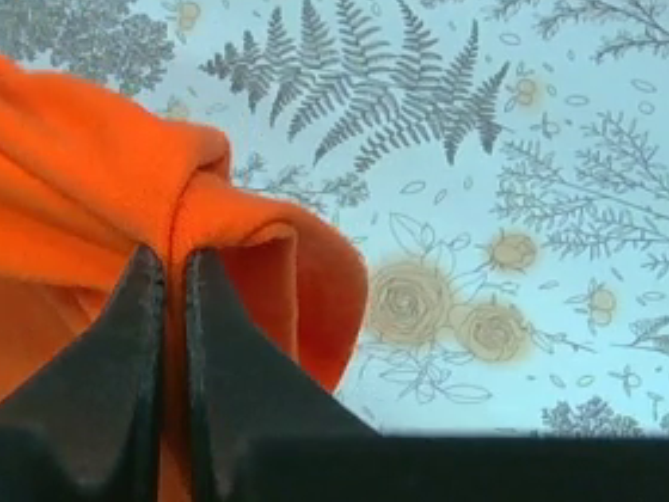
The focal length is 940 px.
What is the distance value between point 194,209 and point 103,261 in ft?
0.091

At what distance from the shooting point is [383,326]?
0.463 m

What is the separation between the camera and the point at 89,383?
8.9 cm

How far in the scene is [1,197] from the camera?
17.6 centimetres

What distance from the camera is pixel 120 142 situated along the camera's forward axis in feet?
0.560

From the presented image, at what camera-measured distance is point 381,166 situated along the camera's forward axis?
478 millimetres

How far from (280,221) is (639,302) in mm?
331

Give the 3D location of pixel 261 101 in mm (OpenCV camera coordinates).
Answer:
(-39, -78, 489)

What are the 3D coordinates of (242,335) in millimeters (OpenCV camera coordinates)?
(-10, 9, 105)

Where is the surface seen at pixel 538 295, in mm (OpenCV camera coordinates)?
(93, 19, 461)

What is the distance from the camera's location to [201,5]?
1.650 feet

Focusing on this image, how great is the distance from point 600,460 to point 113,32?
50.2 cm

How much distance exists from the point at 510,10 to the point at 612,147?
86mm

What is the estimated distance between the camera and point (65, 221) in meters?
0.170

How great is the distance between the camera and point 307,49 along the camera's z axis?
1.618 feet

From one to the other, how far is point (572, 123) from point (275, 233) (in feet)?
1.127

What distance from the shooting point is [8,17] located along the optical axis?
1.674 feet
